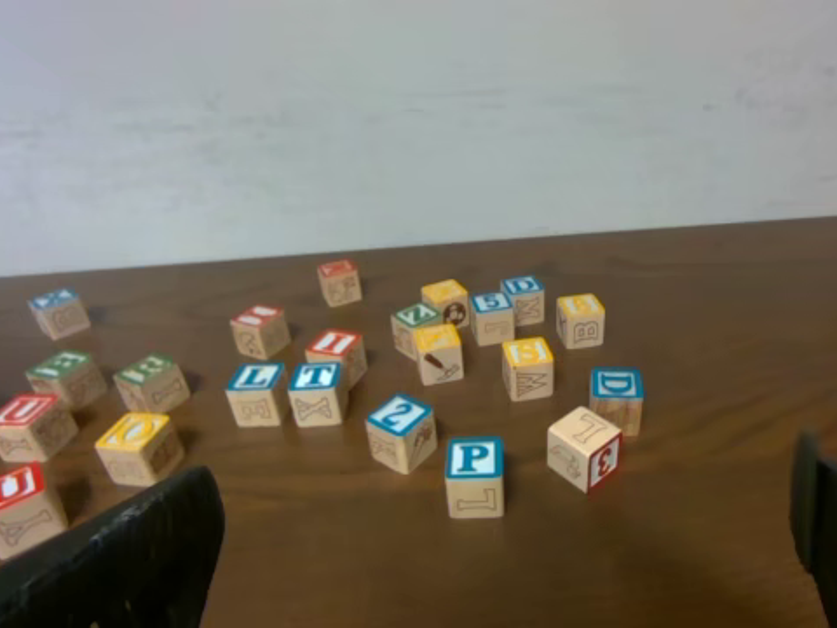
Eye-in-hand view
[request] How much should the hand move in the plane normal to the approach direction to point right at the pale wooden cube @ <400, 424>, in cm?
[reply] left by 6.0 centimeters, down by 12.3 centimeters
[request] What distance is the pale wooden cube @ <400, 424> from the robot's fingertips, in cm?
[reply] 23.9 centimeters
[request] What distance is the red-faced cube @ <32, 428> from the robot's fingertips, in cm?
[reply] 37.5 centimeters
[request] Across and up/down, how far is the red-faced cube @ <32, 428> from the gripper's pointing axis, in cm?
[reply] left by 28.5 centimeters, down by 13.3 centimeters
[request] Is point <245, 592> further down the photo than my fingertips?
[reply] yes
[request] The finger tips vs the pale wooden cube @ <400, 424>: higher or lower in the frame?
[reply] lower
